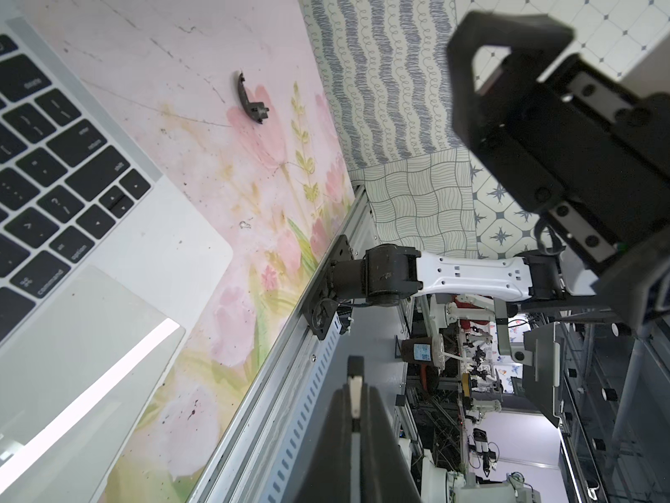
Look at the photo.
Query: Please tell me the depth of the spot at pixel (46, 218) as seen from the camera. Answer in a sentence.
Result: I'd estimate 17.7 centimeters.
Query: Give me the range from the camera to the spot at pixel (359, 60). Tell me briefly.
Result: Estimated at 59.2 centimeters.
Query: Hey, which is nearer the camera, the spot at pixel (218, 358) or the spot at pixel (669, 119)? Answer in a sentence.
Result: The spot at pixel (669, 119) sits closer.
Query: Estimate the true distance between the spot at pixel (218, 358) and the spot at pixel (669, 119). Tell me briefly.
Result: 34.4 centimeters
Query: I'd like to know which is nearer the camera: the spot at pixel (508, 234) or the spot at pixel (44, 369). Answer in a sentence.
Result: It looks like the spot at pixel (44, 369) is nearer.
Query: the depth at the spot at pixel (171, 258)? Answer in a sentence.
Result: I'd estimate 24.2 centimeters.
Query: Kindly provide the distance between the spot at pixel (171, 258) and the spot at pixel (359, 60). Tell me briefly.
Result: roughly 55.5 centimeters
